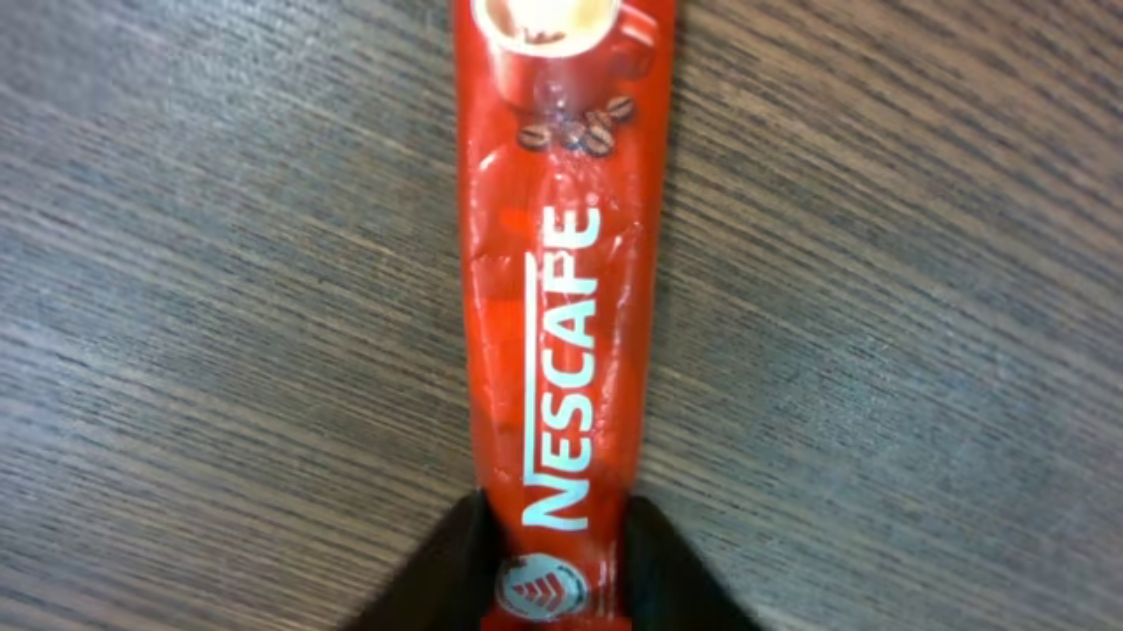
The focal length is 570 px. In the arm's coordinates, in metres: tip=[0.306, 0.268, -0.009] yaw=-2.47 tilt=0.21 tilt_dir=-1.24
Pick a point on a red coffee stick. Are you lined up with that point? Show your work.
Red coffee stick: pixel (558, 298)
Where the gripper would land: (554, 522)
Gap right in the picture: about 0.000 m
Gap up in the picture: about 0.041 m
Picture right, in the arm's axes = (cos(yaw), sin(yaw)) = (cos(-2.47), sin(-2.47)) = (-0.783, -0.622)
Picture up, in the arm's axes = (-sin(yaw), cos(yaw)) = (0.622, -0.783)
Move = gap right * picture right + gap up * picture up = 0.000 * (-0.783, -0.622) + 0.041 * (0.622, -0.783) = (0.026, -0.032) m
New position = tip + move = (0.306, 0.268) + (0.026, -0.032) = (0.332, 0.236) m
Distance to move = sqrt(0.026^2 + (-0.032)^2) = 0.041 m
Lined up (within 0.02 m)? 0.041 >= 0.02, so no
